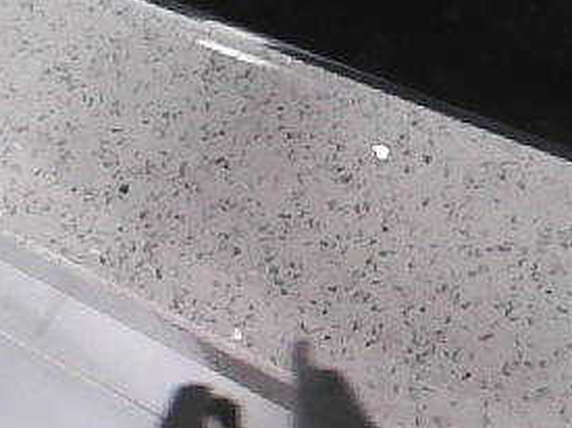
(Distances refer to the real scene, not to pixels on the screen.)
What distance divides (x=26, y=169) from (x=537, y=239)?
0.472ft

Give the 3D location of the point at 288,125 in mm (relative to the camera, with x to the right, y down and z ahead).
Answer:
(1, -25, 289)

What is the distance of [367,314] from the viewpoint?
263 mm

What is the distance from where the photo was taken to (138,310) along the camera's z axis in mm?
277

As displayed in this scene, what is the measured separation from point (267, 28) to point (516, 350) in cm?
11.6

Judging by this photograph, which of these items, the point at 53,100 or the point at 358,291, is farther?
the point at 53,100

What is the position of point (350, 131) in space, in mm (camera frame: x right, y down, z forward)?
(18, -23, 285)

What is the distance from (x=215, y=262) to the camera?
0.900 ft

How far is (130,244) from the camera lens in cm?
28.0

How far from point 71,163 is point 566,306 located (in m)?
0.141

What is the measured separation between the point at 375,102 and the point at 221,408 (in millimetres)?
95

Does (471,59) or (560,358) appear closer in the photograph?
(560,358)

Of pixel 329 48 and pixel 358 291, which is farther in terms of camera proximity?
pixel 329 48

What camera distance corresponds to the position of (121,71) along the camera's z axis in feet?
0.997

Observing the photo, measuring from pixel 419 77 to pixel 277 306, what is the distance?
75 mm

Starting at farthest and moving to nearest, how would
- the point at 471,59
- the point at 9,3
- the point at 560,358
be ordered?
the point at 9,3 > the point at 471,59 > the point at 560,358

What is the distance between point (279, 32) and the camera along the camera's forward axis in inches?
11.71

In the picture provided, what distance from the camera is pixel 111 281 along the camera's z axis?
27.6 cm

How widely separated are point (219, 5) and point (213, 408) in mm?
206

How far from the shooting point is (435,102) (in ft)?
0.924

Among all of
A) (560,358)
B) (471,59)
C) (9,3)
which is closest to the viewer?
(560,358)

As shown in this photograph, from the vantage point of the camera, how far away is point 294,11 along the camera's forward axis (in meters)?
0.300

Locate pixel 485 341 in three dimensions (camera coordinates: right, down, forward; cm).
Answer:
(4.9, 3.1, 25.5)
